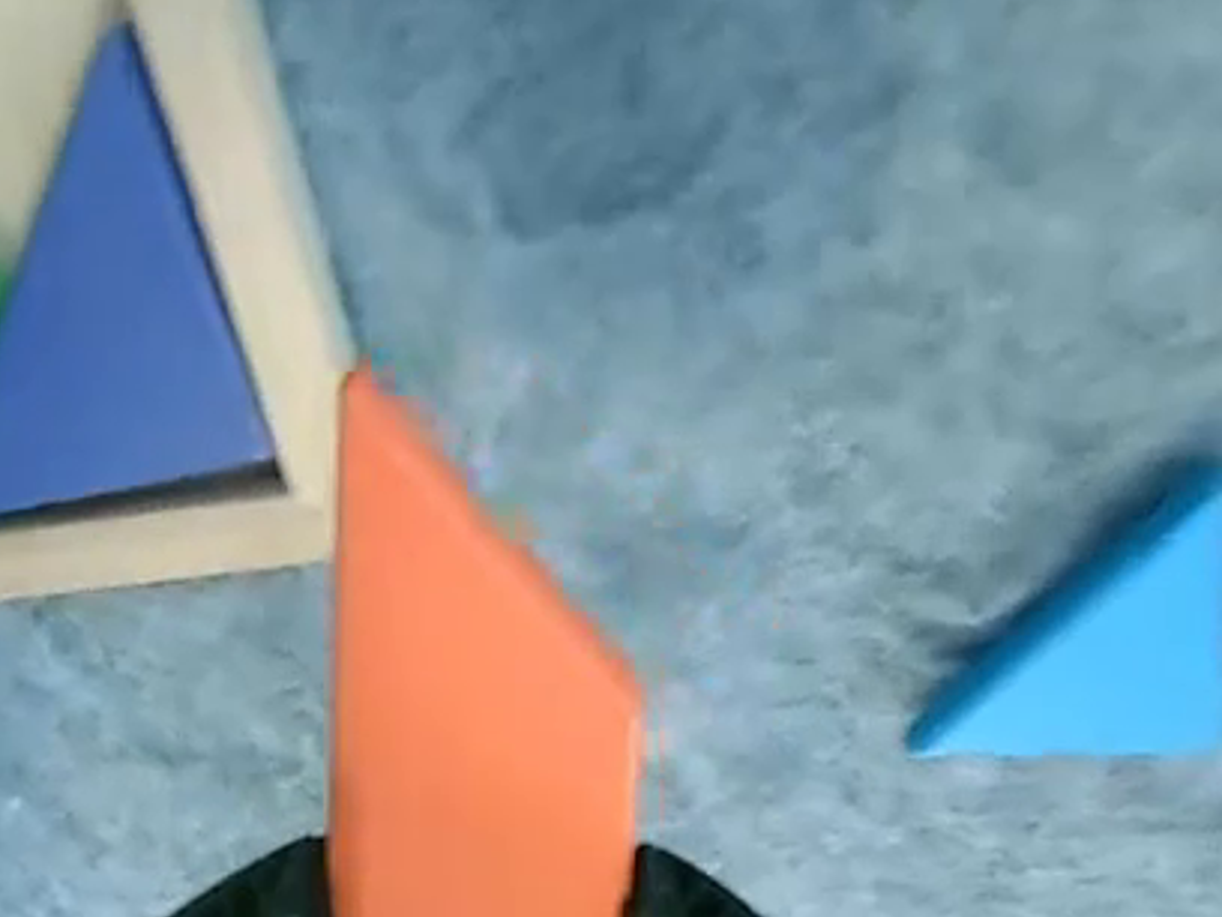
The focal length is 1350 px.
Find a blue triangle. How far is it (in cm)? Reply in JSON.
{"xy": [1115, 666], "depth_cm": 15.6}
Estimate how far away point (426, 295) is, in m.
0.154
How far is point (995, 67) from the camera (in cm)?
13.4
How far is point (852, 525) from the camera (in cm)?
16.1
